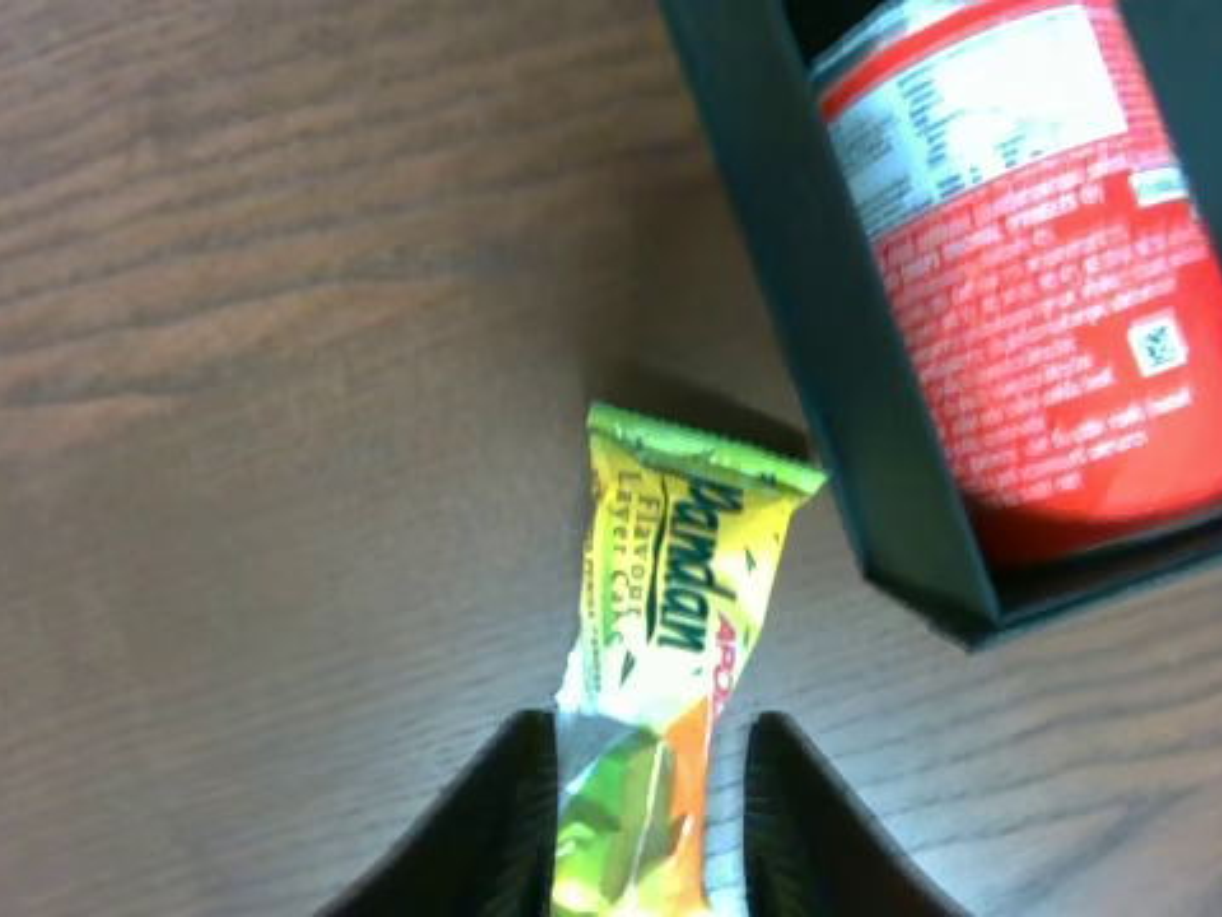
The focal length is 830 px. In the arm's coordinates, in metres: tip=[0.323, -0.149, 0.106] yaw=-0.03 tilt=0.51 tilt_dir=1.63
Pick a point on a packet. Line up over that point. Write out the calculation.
Packet: at (698, 497)
Spot straight below the gripper: (658, 637)
Error right in the image ≈ 0.009 m
Error up in the image ≈ 0.029 m
Image right, in the arm's axes = (cos(yaw), sin(yaw)) = (cos(-0.03), sin(-0.03)) = (1.000, -0.030)
Image up, in the arm's axes = (-sin(yaw), cos(yaw)) = (0.030, 1.000)
Move = error right × image right + error up × image up = 0.009 × (1.000, -0.030) + 0.029 × (0.030, 1.000) = (0.010, 0.029) m
Target = tip + move = (0.323, -0.149) + (0.010, 0.029) = (0.333, -0.120) m
Length of the move = √(0.010² + 0.029²) = 0.031 m
Lined up already (within 0.02 m)? 0.031 ≥ 0.02, so no
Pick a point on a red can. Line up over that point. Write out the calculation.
Red can: at (1073, 327)
Spot straight below the gripper: (658, 637)
Error right in the image ≈ 0.069 m
Error up in the image ≈ 0.058 m
Image right, in the arm's axes = (cos(yaw), sin(yaw)) = (cos(-0.03), sin(-0.03)) = (1.000, -0.030)
Image up, in the arm's axes = (-sin(yaw), cos(yaw)) = (0.030, 1.000)
Move = error right × image right + error up × image up = 0.069 × (1.000, -0.030) + 0.058 × (0.030, 1.000) = (0.071, 0.056) m
Target = tip + move = (0.323, -0.149) + (0.071, 0.056) = (0.394, -0.093) m
Length of the move = √(0.071² + 0.056²) = 0.090 m
Lined up already (within 0.02 m)? 0.090 ≥ 0.02, so no
